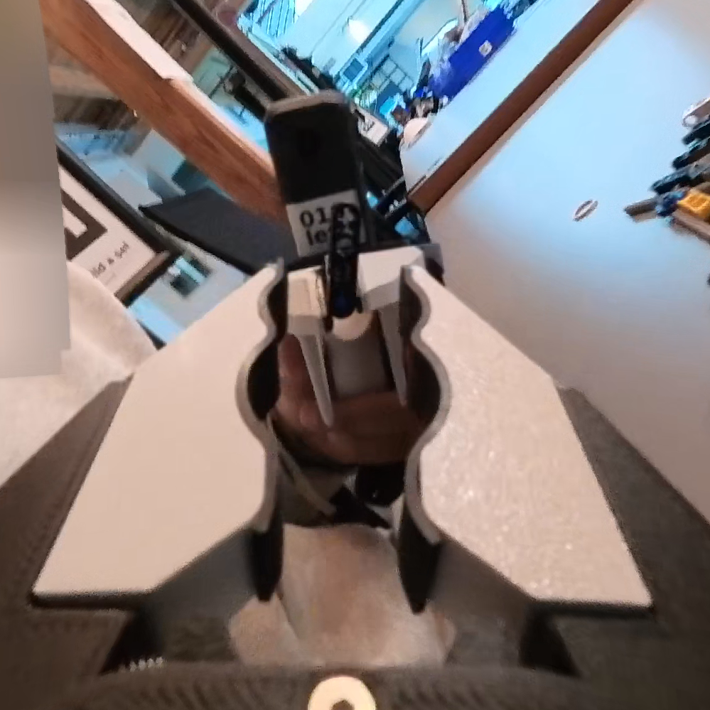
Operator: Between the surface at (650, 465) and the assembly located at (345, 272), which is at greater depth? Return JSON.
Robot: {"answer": "assembly located at (345, 272)"}
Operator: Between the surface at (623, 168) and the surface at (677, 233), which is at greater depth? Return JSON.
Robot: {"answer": "surface at (623, 168)"}
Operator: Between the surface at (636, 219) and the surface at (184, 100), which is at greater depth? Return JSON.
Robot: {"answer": "surface at (184, 100)"}
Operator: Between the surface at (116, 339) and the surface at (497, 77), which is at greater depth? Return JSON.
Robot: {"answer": "surface at (497, 77)"}
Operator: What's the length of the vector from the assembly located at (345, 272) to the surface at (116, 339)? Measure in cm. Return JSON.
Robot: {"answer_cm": 19.3}
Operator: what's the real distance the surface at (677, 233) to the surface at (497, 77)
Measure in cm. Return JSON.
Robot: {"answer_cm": 107.5}
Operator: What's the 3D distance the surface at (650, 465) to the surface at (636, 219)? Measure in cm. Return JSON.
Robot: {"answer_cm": 23.6}
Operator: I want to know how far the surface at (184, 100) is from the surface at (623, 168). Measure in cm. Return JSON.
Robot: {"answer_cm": 184.6}
